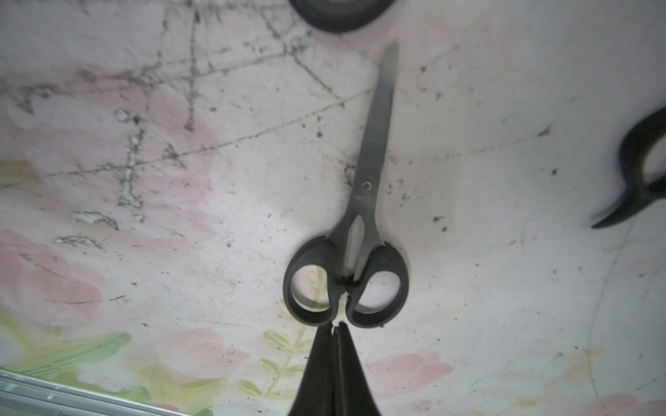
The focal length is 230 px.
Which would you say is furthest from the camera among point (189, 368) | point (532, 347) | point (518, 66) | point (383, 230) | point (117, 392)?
point (117, 392)

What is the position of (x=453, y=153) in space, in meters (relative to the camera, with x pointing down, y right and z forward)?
(-0.016, 0.042, 0.080)

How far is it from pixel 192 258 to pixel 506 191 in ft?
0.444

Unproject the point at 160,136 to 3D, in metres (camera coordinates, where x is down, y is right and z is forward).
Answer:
(-0.021, -0.058, 0.079)

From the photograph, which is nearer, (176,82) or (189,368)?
(176,82)

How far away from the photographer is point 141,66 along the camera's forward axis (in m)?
0.068

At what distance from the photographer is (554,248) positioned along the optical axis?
4.01 inches

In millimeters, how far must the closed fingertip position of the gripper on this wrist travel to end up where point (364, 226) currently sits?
44

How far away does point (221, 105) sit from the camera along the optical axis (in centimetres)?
7.4

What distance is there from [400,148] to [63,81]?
0.350 ft

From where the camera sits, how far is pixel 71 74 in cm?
7.0

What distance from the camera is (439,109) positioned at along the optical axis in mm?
73

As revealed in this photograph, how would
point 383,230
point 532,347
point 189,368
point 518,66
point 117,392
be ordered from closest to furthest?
point 518,66 → point 383,230 → point 532,347 → point 189,368 → point 117,392

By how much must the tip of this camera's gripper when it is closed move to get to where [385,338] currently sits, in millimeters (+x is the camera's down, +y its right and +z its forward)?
(25, 33, 46)

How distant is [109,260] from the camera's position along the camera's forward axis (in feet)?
0.364

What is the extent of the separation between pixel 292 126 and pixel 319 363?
71 millimetres

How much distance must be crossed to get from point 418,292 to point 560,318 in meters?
0.083

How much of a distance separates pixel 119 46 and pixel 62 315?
15.6 centimetres

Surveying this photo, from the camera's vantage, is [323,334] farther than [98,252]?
No

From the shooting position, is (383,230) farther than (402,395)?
No

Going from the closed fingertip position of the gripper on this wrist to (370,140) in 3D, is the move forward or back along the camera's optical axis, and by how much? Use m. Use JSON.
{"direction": "back", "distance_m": 0.017}

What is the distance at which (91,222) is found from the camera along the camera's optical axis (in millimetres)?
99

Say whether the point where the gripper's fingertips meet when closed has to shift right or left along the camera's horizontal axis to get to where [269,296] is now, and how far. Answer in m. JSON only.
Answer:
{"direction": "left", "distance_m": 0.032}

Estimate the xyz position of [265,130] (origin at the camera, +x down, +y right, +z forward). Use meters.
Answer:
(-0.023, -0.021, 0.077)

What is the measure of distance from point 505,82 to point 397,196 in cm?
4.5

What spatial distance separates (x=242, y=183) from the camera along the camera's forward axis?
88 mm

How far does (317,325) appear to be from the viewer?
12.8 cm
